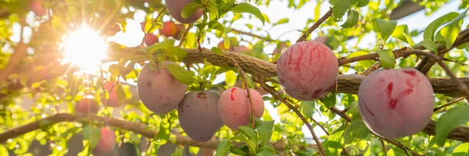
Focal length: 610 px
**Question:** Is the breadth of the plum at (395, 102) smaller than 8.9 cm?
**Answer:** Yes.

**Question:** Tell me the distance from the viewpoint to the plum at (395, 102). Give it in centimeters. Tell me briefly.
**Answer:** The distance between the lens and the plum at (395, 102) is 42.6 cm.

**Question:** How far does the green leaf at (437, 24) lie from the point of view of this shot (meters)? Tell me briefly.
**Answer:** From the viewpoint of this photo, the green leaf at (437, 24) is 0.494 m away.

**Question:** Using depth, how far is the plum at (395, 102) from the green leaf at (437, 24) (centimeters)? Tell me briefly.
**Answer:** The distance from the plum at (395, 102) to the green leaf at (437, 24) is 10.5 cm.

